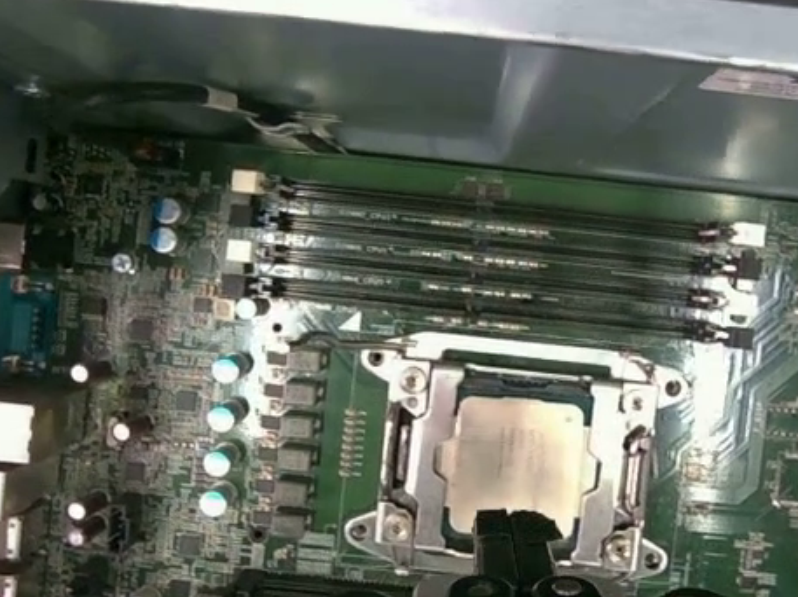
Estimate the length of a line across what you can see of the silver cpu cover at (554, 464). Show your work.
True size ≈ 8.2 cm
Opposite edges: (384, 447), (648, 474)
Size in pixels = √((648 − 384)² + (474 − 447)²) = 265 px
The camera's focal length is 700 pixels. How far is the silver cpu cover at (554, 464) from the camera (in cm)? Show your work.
Depth = focal length × true size / size in pixels = 700 × 8.2 / 265 = 21.7 cm
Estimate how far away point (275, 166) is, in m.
0.217
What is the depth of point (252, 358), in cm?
21.8
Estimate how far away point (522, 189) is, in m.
0.217
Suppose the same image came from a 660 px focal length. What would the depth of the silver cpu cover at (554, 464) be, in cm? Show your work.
Depth = focal length × true size / size in pixels = 660 × 8.2 / 265 = 20.4 cm
